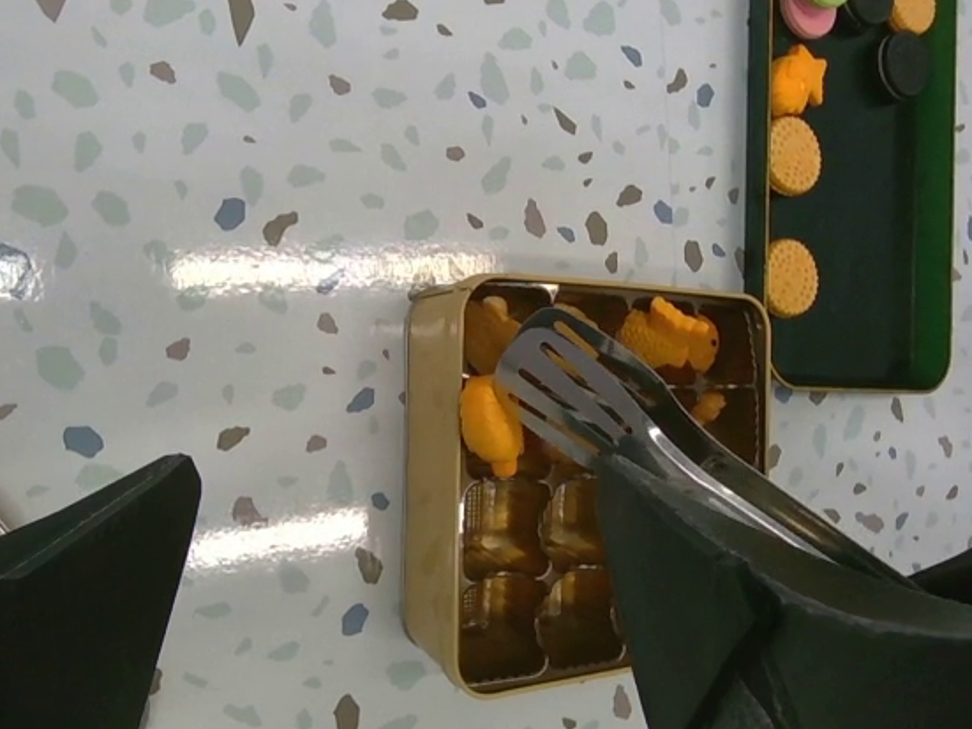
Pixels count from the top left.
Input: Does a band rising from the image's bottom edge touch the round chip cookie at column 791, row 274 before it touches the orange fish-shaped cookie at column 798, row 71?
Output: yes
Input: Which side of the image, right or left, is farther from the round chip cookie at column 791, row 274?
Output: left
